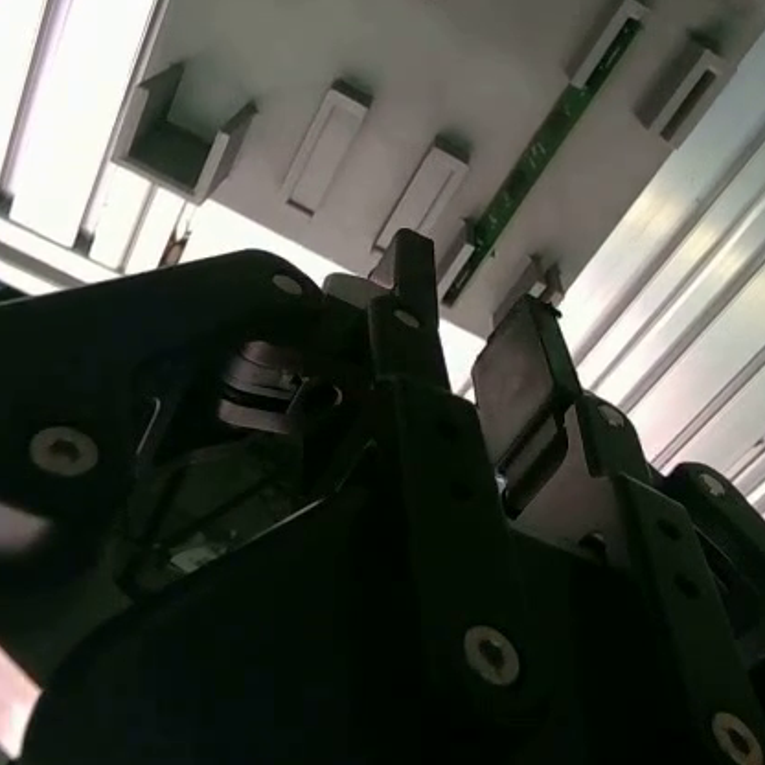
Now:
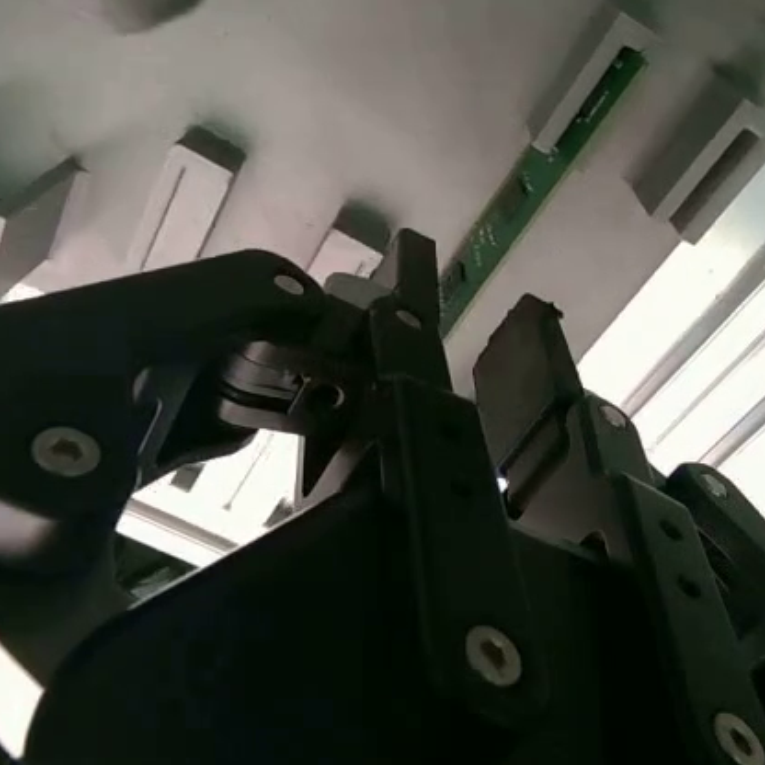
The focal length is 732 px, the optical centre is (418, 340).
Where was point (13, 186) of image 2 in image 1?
[209, 125]
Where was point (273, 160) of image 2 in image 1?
[391, 101]
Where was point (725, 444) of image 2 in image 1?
[706, 310]
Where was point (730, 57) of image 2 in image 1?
[699, 25]
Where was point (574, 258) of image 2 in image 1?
[596, 167]
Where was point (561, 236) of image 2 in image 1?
[587, 151]
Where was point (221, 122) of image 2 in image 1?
[357, 76]
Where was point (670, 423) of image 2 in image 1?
[665, 295]
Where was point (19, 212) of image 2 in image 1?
[233, 134]
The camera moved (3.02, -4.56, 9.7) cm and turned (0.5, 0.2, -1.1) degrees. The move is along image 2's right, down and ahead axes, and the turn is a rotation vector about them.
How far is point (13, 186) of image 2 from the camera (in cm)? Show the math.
Same point in image 1: (209, 125)
Lens distortion: small
With the camera's turn undone = (209, 125) rotated by (-0.5, -0.2, 1.1) degrees = (211, 128)
Shift in x = 211 - 13 = 198 px
Pixels from centre = 211 - 418 = -207 px
Depth = (focal length * move right - pixels from centre * move ahead) / shift = (732 * 3.02 - (-207) * 9.7) / 198 = (2210.64 - (-2007.9)) / 198 = 4218.54 / 198 = 21.3 cm
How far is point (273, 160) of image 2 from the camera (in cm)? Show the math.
Same point in image 1: (391, 101)
Lens distortion: small
With the camera's turn undone = (391, 101) rotated by (-0.5, -0.2, 1.1) degrees = (393, 108)
Shift in x = 393 - 273 = 120 px
Pixels from centre = 393 - 418 = -25 px
Depth = (focal length * move right - pixels from centre * move ahead) / shift = (732 * 3.02 - (-25) * 9.7) / 120 = (2210.64 - (-242.5)) / 120 = 2453.14 / 120 = 20.4 cm
